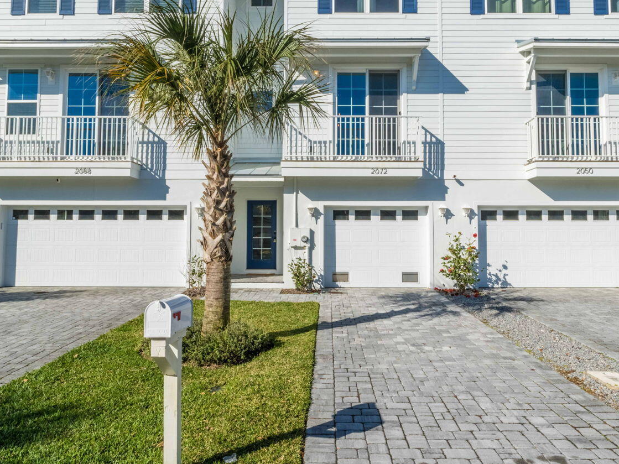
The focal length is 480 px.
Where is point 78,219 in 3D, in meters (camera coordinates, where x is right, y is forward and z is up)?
(-6.44, 13.74, 0.38)

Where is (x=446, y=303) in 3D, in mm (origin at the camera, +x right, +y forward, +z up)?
(3102, 10885, -1587)

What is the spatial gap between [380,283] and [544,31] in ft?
27.5

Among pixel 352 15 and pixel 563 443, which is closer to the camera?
pixel 563 443

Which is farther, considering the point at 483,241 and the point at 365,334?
the point at 483,241

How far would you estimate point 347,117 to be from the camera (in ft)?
41.7

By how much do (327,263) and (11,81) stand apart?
10182mm

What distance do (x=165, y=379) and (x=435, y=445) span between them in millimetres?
2237

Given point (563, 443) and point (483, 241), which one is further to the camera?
point (483, 241)

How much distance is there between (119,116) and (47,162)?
86.2 inches

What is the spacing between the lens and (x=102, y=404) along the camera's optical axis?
4.85m

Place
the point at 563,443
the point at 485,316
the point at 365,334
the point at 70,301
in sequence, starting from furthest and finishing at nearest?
1. the point at 70,301
2. the point at 485,316
3. the point at 365,334
4. the point at 563,443

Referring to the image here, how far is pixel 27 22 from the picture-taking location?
45.0 ft

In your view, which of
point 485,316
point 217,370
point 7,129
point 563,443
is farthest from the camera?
point 7,129

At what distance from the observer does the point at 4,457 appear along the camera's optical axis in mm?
3734

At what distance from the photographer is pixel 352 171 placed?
40.9ft

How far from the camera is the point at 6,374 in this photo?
6006mm

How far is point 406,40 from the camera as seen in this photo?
40.1 feet

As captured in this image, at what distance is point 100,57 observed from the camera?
7306mm

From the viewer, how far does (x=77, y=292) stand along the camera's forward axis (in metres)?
12.7

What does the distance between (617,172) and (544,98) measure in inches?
109

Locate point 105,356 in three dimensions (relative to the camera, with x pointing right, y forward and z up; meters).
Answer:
(-2.71, 6.60, -1.65)

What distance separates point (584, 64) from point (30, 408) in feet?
47.8
